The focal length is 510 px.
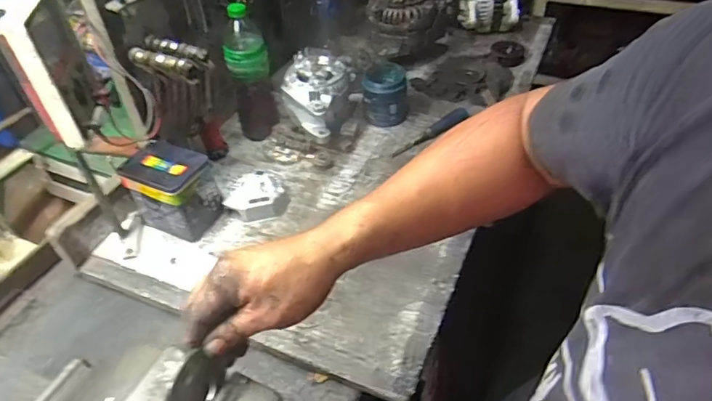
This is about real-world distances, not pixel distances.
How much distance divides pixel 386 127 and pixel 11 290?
0.75 metres

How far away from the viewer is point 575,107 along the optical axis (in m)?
0.37

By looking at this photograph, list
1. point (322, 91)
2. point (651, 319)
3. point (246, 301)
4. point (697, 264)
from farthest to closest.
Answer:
1. point (322, 91)
2. point (246, 301)
3. point (651, 319)
4. point (697, 264)

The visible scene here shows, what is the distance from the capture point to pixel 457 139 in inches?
17.96

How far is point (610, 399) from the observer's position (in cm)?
30.6

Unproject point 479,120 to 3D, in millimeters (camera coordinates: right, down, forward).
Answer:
(109, -71, 455)

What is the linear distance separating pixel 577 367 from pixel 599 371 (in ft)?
0.10

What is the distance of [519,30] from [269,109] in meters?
0.67

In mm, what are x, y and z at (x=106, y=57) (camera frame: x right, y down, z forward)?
(-392, -224, 804)

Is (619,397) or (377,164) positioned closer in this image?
(619,397)

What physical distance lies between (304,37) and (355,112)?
350mm

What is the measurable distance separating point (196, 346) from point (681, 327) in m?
0.33

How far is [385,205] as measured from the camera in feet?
1.43

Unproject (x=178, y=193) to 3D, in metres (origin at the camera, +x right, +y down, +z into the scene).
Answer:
(-0.278, -0.011, 0.803)

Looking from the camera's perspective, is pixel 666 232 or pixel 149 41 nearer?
pixel 666 232

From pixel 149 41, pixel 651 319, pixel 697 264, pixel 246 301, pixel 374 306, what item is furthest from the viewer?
pixel 149 41

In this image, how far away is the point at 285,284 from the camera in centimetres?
40.1

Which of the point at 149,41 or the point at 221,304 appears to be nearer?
the point at 221,304

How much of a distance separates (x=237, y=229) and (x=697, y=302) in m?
0.75

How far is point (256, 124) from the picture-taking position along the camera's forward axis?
3.743 feet

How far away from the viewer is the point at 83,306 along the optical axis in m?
0.85

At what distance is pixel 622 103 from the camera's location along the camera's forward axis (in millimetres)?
310

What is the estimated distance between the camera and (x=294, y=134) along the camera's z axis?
3.336ft
